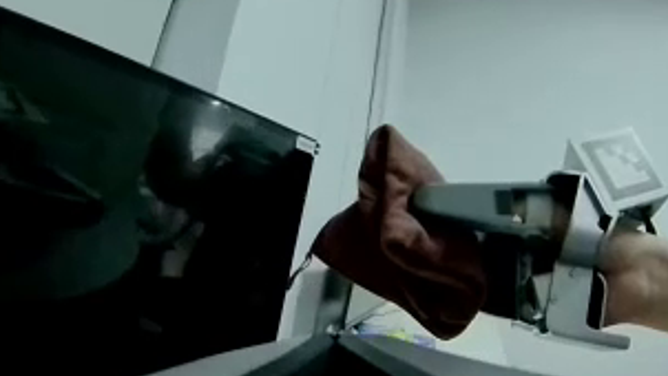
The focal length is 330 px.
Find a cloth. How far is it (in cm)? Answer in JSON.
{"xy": [419, 268], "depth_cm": 23.5}
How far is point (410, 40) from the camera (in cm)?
205.1
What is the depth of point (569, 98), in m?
1.663
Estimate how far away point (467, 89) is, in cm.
187.5
